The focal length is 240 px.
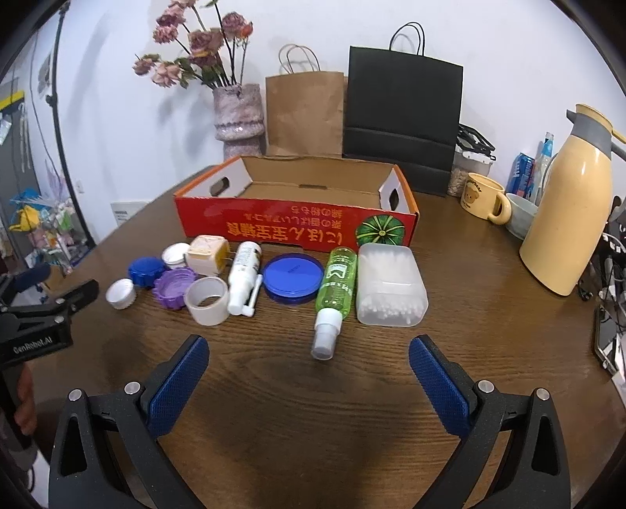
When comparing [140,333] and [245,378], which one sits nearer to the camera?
[245,378]

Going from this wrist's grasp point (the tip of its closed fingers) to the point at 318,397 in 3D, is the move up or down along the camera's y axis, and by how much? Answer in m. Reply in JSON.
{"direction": "down", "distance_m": 0.066}

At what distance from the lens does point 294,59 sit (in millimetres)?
453

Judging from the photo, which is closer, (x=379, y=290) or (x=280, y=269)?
(x=379, y=290)

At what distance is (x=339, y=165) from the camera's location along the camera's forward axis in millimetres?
443

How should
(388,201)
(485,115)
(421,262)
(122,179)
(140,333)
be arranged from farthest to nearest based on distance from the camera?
(122,179), (485,115), (388,201), (421,262), (140,333)

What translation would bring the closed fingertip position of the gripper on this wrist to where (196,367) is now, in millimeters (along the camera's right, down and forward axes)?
(-50, 8, -41)

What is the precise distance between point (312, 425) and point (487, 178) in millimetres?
589

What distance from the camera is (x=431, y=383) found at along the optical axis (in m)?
0.08

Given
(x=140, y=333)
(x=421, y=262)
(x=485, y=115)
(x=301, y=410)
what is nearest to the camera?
(x=301, y=410)

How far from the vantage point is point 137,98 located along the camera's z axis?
560 millimetres

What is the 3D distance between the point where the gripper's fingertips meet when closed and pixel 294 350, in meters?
0.08

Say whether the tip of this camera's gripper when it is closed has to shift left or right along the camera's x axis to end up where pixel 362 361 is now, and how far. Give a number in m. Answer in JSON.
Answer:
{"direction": "right", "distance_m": 0.044}

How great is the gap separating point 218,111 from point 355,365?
60.5 centimetres

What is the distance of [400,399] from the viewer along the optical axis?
0.524 ft

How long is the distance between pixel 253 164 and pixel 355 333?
412 millimetres

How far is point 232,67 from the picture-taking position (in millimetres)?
388

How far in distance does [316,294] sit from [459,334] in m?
0.16

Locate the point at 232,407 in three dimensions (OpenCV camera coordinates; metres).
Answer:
(-0.059, 0.110, 0.155)

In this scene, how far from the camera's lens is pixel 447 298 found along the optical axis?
0.24m

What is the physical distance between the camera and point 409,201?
284mm

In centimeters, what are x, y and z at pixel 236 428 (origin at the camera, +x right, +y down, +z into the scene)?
(-5.4, 12.1, 14.2)

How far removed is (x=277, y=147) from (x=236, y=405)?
1.938ft

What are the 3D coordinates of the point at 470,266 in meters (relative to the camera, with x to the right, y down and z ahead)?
(0.230, 0.001, 0.289)

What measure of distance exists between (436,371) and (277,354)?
14.6 centimetres

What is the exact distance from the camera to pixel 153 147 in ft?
2.26

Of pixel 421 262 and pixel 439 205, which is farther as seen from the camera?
pixel 439 205
